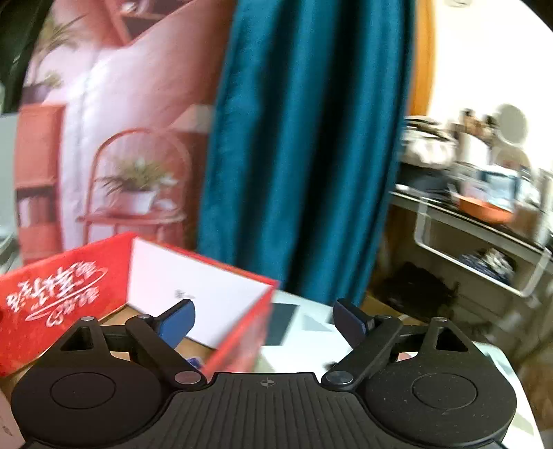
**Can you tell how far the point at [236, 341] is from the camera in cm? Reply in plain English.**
The distance from the camera to the point at [236, 341] is 19.1 centimeters.

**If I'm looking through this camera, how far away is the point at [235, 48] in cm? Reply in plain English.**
The camera's distance to the point at [235, 48] comes out to 40.7 centimeters.

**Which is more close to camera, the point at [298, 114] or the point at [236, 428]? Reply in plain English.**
Of the point at [298, 114] and the point at [236, 428], the lower depth value goes to the point at [236, 428].

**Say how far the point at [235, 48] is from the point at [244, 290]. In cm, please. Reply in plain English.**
A string stretched from the point at [235, 48] to the point at [244, 290] would measure 45.6 centimeters.

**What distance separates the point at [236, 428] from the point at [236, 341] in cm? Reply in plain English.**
distance from the point at [236, 428] to the point at [236, 341] is roughly 15.6 centimeters

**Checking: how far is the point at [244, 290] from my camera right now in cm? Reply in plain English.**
The distance from the camera to the point at [244, 290] is 29.8 centimeters.

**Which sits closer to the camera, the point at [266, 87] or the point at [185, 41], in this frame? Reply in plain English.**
Of the point at [185, 41] and the point at [266, 87], the one nearer the lens is the point at [266, 87].

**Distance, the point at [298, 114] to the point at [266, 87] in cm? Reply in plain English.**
The Euclidean distance from the point at [298, 114] to the point at [266, 87] measures 8.6 centimeters.

